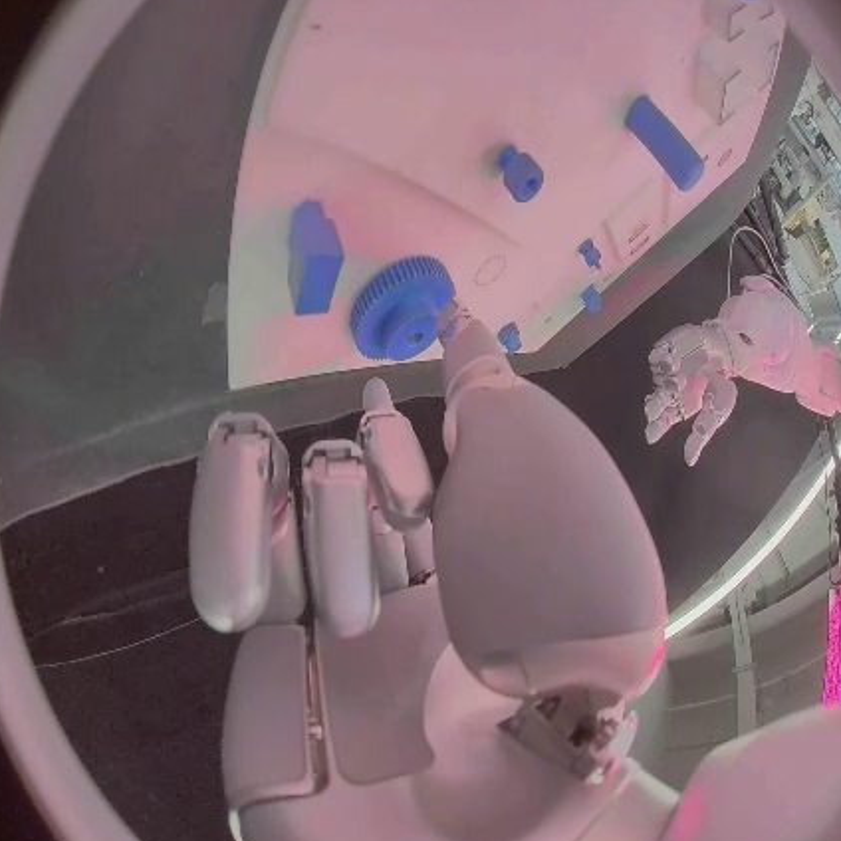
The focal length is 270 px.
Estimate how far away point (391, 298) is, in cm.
12.0
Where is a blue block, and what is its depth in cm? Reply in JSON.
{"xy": [312, 256], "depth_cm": 6.3}
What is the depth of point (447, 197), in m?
0.09
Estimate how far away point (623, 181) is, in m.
0.13
